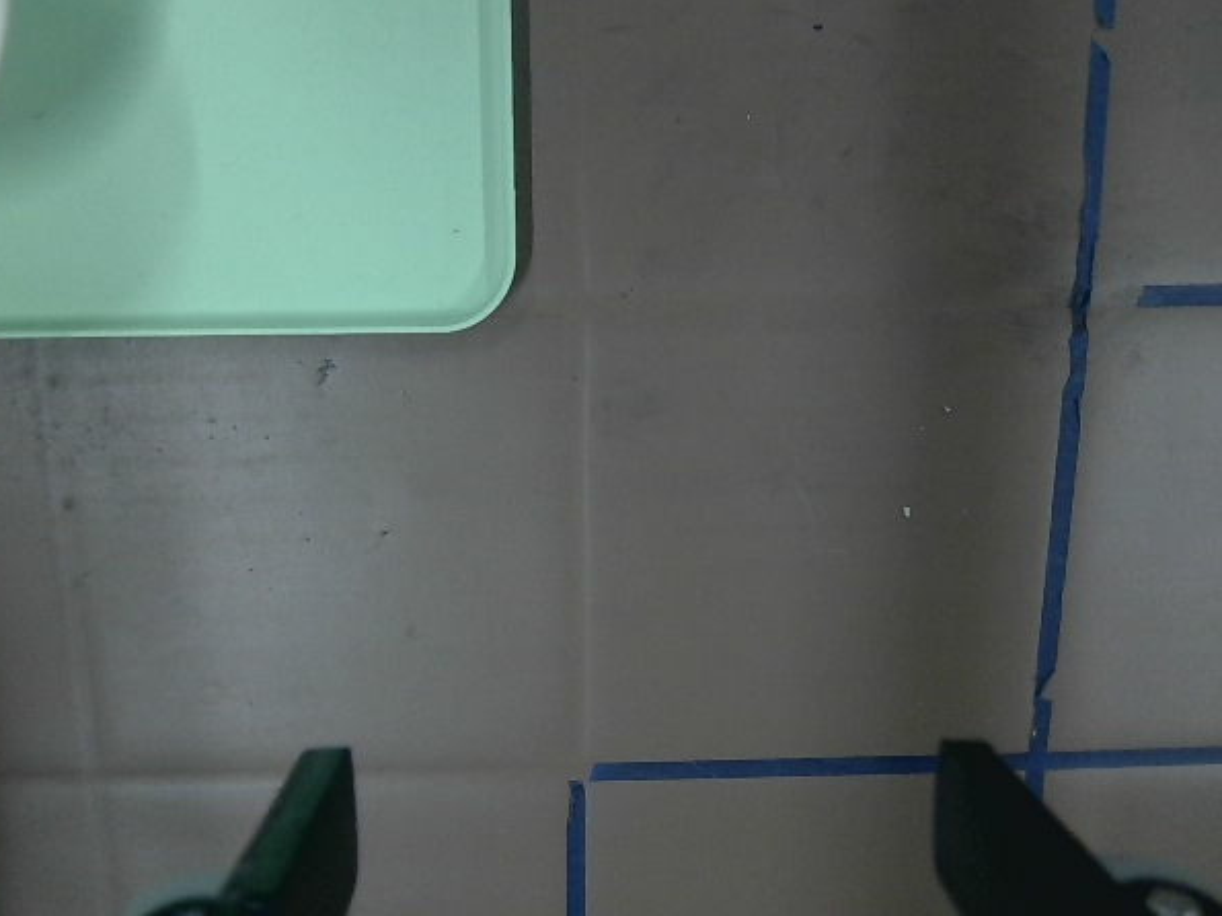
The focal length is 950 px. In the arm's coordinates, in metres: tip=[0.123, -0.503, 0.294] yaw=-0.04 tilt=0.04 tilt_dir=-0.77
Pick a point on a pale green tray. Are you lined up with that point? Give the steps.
Pale green tray: at (247, 130)
Going straight down, the gripper lands at: (583, 469)
Error right in the image ≈ -0.143 m
Error up in the image ≈ 0.155 m
Image right, in the arm's axes = (cos(yaw), sin(yaw)) = (cos(-0.04), sin(-0.04)) = (0.999, -0.040)
Image up, in the arm's axes = (-sin(yaw), cos(yaw)) = (0.040, 0.999)
Move = error right × image right + error up × image up = -0.143 × (0.999, -0.040) + 0.155 × (0.040, 0.999) = (-0.137, 0.161) m
New position = tip + move = (0.123, -0.503) + (-0.137, 0.161) = (-0.014, -0.342) m
Distance to move = √((-0.137)² + 0.161²) = 0.211 m
Lined up (within 0.02 m)? 0.211 ≥ 0.02, so no
